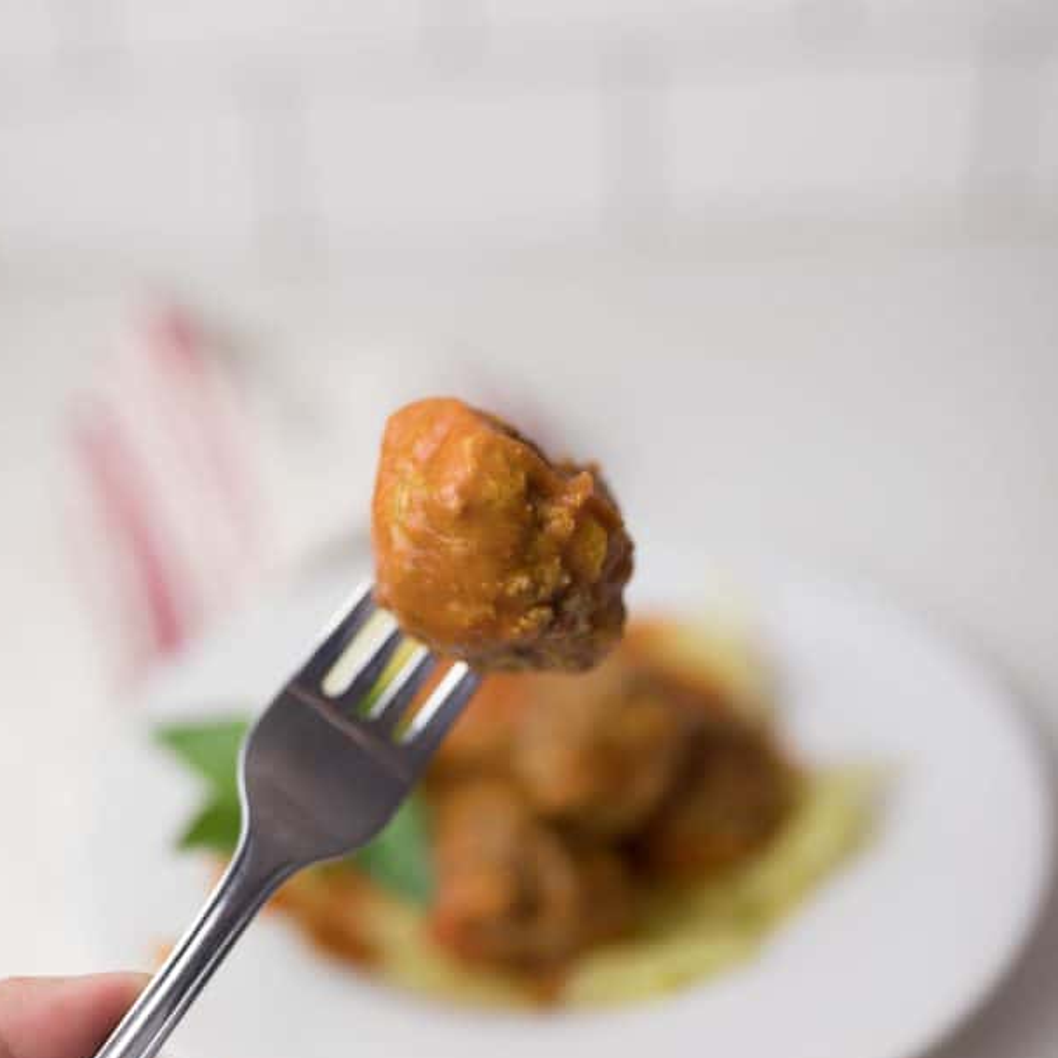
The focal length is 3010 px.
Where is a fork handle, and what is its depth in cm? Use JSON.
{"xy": [178, 982], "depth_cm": 44.8}
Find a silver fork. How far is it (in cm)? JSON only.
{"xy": [294, 813], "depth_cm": 48.7}
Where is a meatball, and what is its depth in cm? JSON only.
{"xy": [493, 542], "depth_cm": 45.4}
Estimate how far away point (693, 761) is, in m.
0.622
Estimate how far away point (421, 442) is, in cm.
45.9
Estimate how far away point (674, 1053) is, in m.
0.555
